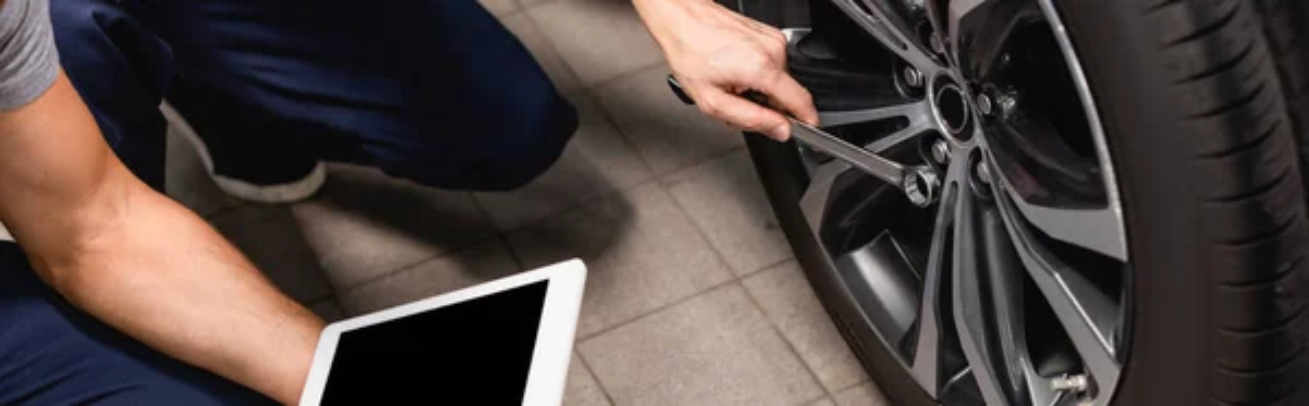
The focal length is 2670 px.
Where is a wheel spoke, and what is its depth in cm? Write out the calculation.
Position in the image: (932, 287)
Endpoints: (923, 387), (954, 164)
Span in pixels = sqrt((954 - 923)^2 + (387 - 164)^2) = 225 px
Real span ≈ 18.0 cm
Depth = focal length * real span / span in pixels = 2670 * 18.0 / 225 = 213.6 cm
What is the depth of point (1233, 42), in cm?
176.4
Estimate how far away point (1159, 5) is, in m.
1.765
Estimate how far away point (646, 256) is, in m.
2.435
